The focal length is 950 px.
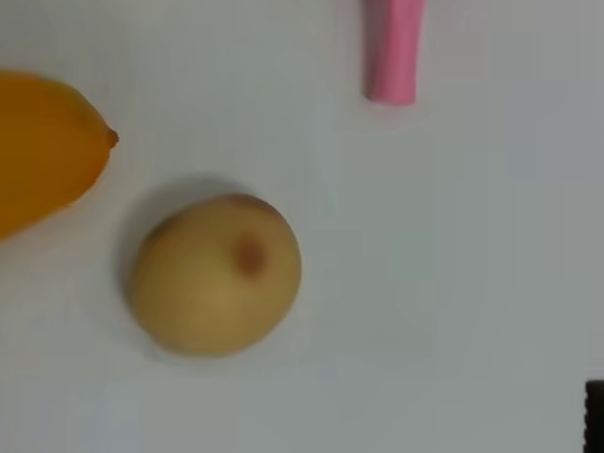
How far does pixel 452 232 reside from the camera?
0.449m

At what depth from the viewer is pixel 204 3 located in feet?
1.414

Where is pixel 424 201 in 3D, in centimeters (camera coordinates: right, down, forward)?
(5.8, -1.2, 44.8)

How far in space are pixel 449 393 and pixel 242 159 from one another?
14.3cm

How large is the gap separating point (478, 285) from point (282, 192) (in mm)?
105

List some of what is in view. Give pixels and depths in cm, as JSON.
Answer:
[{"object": "peach", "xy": [215, 273], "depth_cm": 34.3}]

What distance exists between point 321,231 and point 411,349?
0.225 ft

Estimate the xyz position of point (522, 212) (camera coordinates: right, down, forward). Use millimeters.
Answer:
(108, -7, 461)

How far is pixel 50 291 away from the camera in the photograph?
0.394 meters

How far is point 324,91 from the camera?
1.445 feet

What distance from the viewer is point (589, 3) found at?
48.9 centimetres

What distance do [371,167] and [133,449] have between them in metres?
0.165

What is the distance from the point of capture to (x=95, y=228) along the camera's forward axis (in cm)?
40.3

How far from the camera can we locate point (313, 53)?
17.39 inches

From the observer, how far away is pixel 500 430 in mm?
437
